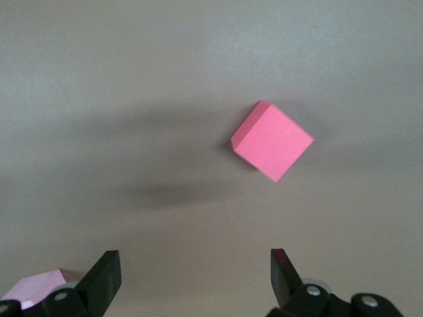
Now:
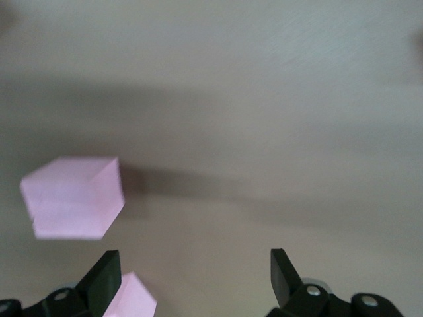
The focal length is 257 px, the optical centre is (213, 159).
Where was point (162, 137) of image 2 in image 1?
[82, 250]
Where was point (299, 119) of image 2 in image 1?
[164, 217]
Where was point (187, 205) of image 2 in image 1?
hidden
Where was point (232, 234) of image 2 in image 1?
[157, 301]
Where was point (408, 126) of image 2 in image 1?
[242, 201]
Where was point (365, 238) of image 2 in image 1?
[255, 281]
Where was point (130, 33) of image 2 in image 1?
[37, 196]
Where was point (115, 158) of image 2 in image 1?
[57, 271]
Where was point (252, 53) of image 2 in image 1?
[114, 187]
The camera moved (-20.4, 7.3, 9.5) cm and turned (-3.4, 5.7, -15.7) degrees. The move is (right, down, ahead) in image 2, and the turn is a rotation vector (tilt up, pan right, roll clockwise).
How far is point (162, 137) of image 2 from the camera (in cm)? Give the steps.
Match in image 1: (82, 250)
Lens distortion: small
Corrected for the turn = (82, 250) rotated by (3.4, -5.7, 15.7) degrees = (31, 195)
Disparity in x = 31 − 162 = -131 px
Pixels from centre = 31 − 213 = -182 px
Depth = (focal length × move right − pixels from centre × move ahead) ÷ disparity = (257 × (-20.4) − (-182) × 9.5) ÷ (-131) = (-5242.8 − (-1729)) ÷ (-131) = -3513.8 ÷ (-131) = 26.8 cm
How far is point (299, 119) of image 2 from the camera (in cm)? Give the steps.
Match in image 1: (164, 217)
Lens distortion: small
Corrected for the turn = (164, 217) rotated by (3.4, -5.7, 15.7) degrees = (126, 184)
Disparity in x = 126 − 299 = -173 px
Pixels from centre = 126 − 213 = -87 px
Depth = (focal length × move right − pixels from centre × move ahead) ÷ disparity = (257 × (-20.4) − (-87) × 9.5) ÷ (-173) = (-5242.8 − (-826.5)) ÷ (-173) = -4416.3 ÷ (-173) = 25.5 cm
